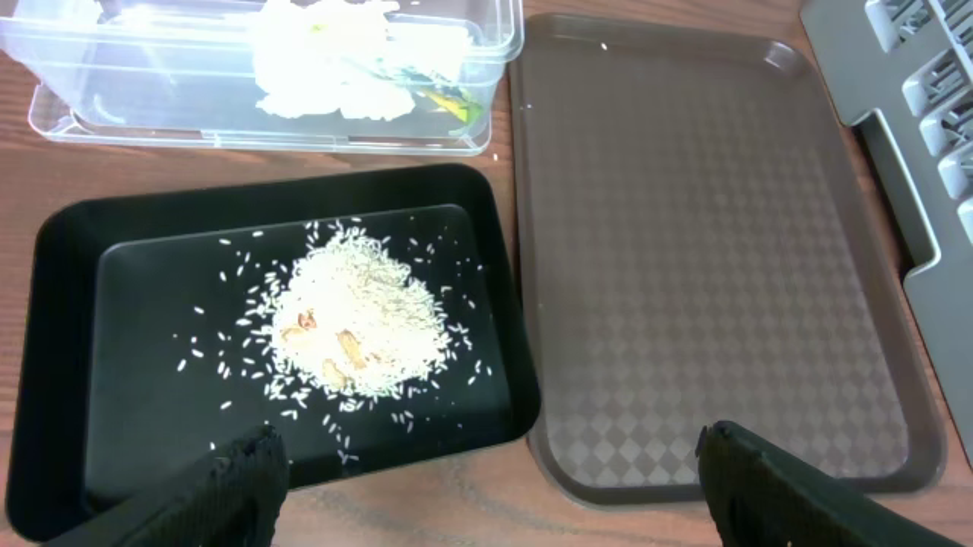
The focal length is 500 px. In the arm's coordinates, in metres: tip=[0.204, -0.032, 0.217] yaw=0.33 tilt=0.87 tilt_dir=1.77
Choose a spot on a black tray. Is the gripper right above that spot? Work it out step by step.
Black tray: pixel (123, 418)
Going straight down, the gripper lands at: (429, 473)
Offset right in the image ≈ -0.178 m
Offset up in the image ≈ 0.026 m
Image right, in the arm's axes = (cos(yaw), sin(yaw)) = (cos(0.33), sin(0.33)) = (0.946, 0.324)
Image up, in the arm's axes = (-sin(yaw), cos(yaw)) = (-0.324, 0.946)
Move = offset right × image right + offset up × image up = -0.178 × (0.946, 0.324) + 0.026 × (-0.324, 0.946) = (-0.177, -0.033) m
New position = tip + move = (0.204, -0.032) + (-0.177, -0.033) = (0.027, -0.065) m
Distance to move = √((-0.177)² + (-0.033)²) = 0.180 m
Lined up (within 0.02 m)? 0.180 ≥ 0.02, so no
